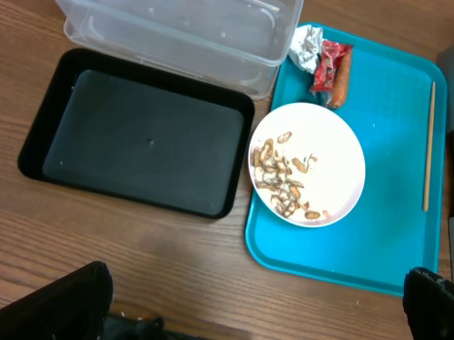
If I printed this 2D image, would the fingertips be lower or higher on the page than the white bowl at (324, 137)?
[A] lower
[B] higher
A
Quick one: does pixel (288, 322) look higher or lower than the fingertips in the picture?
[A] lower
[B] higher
A
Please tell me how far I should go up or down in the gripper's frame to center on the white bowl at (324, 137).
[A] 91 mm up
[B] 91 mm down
B
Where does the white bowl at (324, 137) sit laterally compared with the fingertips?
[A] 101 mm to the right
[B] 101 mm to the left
A
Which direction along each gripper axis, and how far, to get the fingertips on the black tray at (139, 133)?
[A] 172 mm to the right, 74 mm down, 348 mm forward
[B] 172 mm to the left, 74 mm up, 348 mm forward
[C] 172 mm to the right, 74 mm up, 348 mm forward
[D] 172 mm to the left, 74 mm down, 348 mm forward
D
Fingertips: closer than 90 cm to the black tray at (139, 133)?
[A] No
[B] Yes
B
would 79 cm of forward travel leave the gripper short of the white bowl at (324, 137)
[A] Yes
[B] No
B
